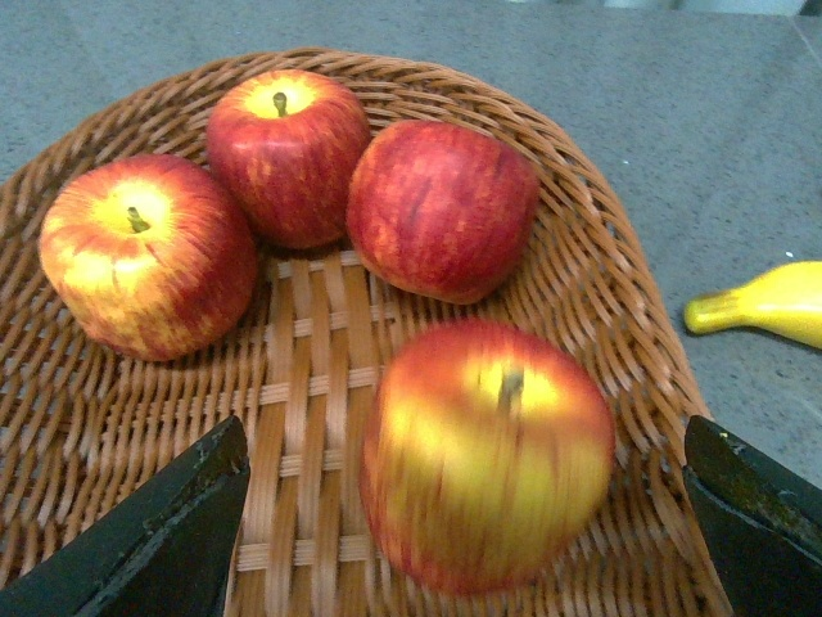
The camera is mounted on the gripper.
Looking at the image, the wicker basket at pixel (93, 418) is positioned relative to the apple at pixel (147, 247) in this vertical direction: down.
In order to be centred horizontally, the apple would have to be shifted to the right.
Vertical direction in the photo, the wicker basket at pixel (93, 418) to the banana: up.
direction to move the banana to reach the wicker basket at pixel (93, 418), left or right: left
